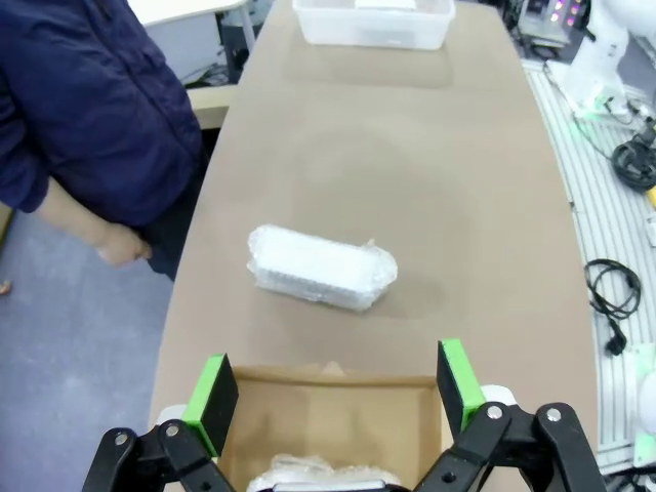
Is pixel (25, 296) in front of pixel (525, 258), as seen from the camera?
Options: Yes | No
No
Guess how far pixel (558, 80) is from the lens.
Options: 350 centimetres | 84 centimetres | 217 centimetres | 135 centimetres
84 centimetres
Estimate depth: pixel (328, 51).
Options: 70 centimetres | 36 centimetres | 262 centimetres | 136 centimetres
70 centimetres
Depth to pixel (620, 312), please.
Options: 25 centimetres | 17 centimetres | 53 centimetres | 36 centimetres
53 centimetres
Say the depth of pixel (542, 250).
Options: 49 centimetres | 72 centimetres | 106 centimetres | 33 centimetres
49 centimetres
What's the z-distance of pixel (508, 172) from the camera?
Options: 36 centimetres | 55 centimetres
55 centimetres
